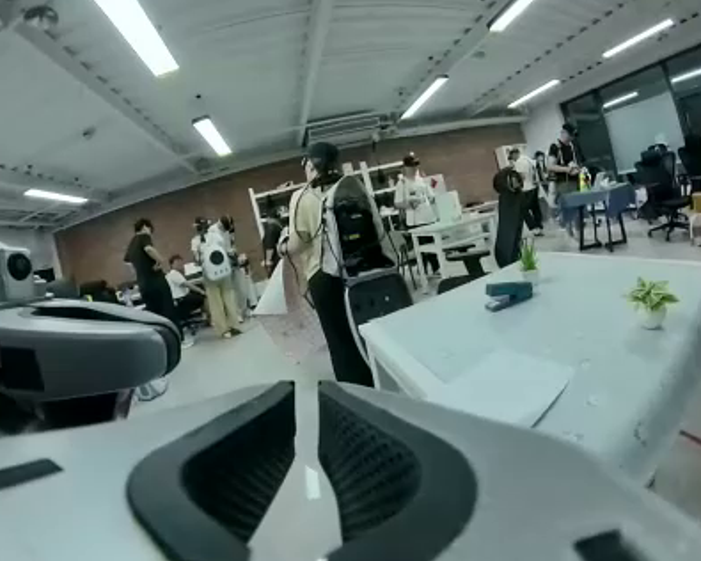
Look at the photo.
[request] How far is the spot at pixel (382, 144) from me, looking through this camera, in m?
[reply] 4.50
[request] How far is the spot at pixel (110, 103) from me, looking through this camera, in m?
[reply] 1.57
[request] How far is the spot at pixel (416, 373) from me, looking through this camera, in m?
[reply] 0.49
